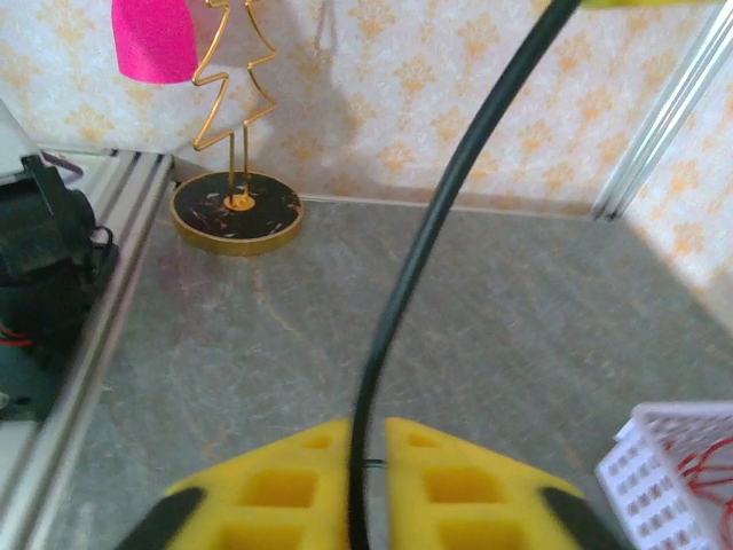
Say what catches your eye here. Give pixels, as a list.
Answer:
- black cable (441, 218)

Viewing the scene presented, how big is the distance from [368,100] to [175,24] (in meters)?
0.259

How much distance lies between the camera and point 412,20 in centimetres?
55.9

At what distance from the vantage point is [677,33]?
611mm

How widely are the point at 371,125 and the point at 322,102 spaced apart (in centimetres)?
7.7

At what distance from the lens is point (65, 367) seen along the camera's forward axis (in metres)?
0.359

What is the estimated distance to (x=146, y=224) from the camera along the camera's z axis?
51.7 cm

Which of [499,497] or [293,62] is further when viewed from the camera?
[293,62]

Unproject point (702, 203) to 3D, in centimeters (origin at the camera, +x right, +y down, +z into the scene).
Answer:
(47.4, -9.7, 63.4)

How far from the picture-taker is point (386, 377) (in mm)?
414

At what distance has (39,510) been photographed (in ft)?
0.950

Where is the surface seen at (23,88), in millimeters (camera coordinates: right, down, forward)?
(-436, -229, 557)

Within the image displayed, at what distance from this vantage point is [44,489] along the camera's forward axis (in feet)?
0.980

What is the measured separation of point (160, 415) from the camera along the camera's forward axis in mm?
348

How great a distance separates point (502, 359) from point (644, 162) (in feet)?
1.579

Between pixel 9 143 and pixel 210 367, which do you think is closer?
pixel 9 143

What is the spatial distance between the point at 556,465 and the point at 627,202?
552mm

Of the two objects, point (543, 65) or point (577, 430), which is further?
point (543, 65)
